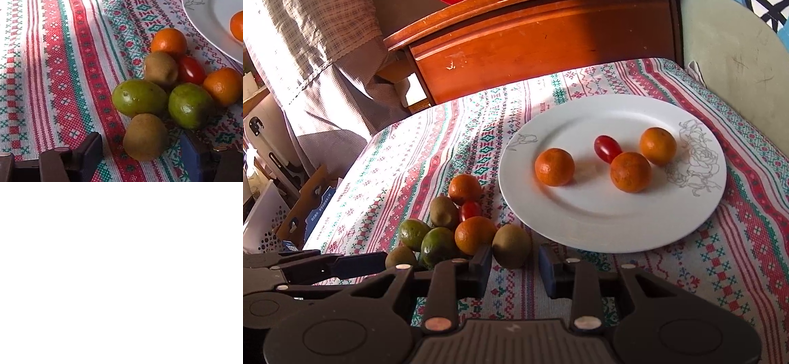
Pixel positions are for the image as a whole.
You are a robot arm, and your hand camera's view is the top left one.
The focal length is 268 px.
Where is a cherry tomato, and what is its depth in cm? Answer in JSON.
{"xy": [191, 70], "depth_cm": 20.2}
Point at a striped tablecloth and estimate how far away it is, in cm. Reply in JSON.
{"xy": [0, 59], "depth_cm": 20.9}
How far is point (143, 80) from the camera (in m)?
0.179
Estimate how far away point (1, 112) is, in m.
0.174
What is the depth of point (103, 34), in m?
0.239
